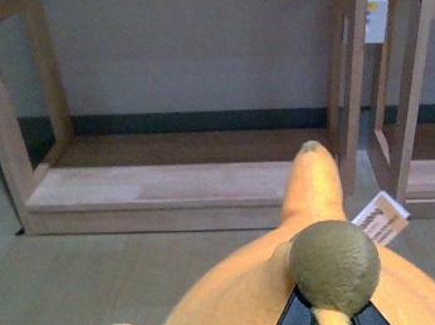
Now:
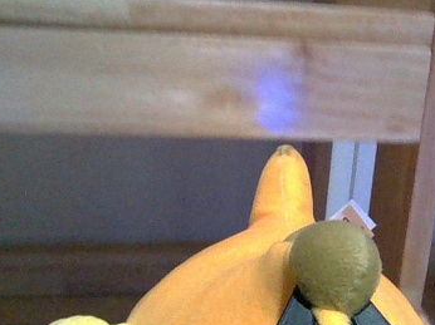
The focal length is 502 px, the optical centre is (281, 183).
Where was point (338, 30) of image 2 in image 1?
out of view
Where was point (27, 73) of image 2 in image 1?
out of view
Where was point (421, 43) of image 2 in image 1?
out of view
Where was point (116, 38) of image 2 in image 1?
out of view
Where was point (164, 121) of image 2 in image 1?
out of view
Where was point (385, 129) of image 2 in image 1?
out of view
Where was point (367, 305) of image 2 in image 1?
on the gripper
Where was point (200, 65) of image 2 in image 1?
out of view
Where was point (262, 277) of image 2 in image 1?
moved
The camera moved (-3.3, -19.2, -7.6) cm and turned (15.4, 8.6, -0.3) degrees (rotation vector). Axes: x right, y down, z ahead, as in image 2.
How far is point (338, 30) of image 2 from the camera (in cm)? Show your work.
Match in image 1: out of view, so can't triangulate
Depth ≈ 26.8 cm
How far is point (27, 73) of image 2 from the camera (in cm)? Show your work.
Match in image 1: out of view, so can't triangulate
Depth ≈ 24.9 cm
